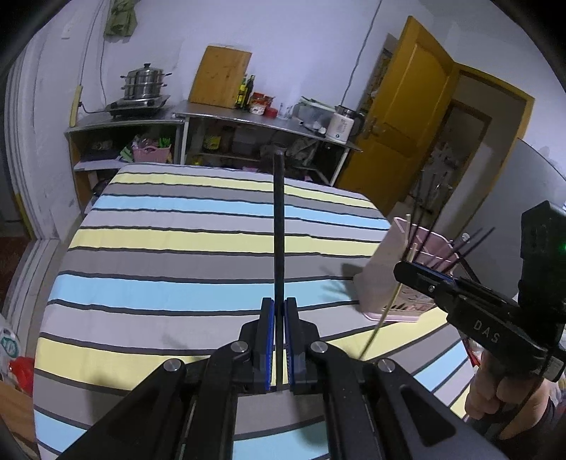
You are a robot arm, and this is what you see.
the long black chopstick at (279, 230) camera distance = 9.9 centimeters.
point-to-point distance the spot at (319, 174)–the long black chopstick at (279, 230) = 162.6 centimeters.
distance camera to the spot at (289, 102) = 134.6 centimeters.
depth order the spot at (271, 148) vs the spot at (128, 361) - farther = The spot at (271, 148).
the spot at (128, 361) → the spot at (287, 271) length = 26.5 centimeters.
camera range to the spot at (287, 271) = 34.6 centimeters.
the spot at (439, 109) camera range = 121.6 centimeters.
